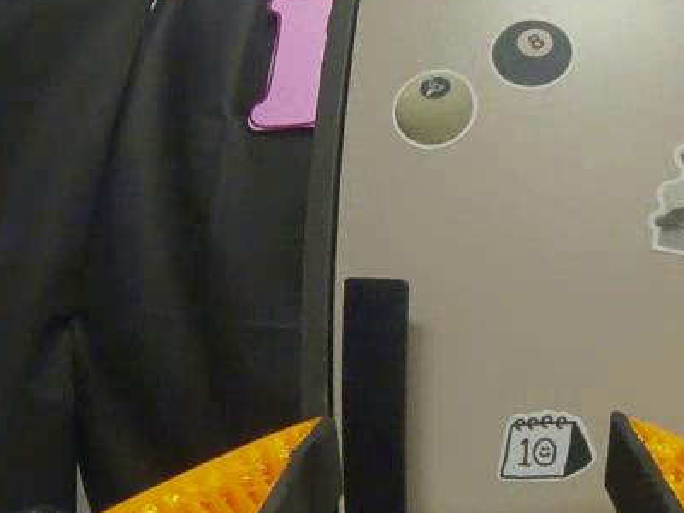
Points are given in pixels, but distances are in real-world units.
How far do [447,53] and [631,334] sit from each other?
19.4 centimetres

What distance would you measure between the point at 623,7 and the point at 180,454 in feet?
3.154

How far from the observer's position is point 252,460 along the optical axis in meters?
0.135

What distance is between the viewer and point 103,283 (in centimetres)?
96.2

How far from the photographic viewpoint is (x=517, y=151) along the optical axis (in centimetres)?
25.5

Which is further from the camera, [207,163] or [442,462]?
[207,163]

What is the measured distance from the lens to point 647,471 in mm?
108

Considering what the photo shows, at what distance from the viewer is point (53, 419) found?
94.2 centimetres

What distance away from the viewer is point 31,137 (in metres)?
1.004

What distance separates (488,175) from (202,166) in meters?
0.766

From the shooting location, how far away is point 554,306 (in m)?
0.241

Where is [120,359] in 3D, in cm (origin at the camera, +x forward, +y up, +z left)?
(92.7, -21.7, 40.9)

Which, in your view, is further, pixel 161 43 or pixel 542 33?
pixel 161 43

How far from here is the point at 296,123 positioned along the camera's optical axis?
34.15 inches

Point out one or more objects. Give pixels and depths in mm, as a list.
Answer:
- cabinet door [660, 286]: 220 mm
- handle [377, 406]: 240 mm

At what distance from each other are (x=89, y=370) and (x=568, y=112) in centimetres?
97.3

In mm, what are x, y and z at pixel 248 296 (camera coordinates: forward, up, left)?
(861, -74, 150)

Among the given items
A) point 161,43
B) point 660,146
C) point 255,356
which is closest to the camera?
point 660,146
